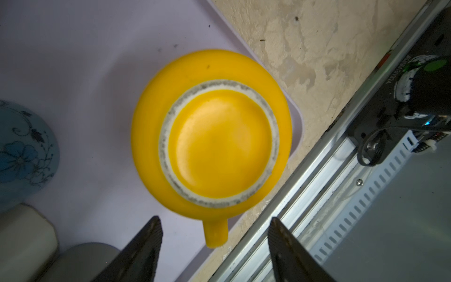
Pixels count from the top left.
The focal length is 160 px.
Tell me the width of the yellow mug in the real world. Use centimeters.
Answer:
about 7.0 cm
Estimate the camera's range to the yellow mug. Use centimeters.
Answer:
about 6.4 cm
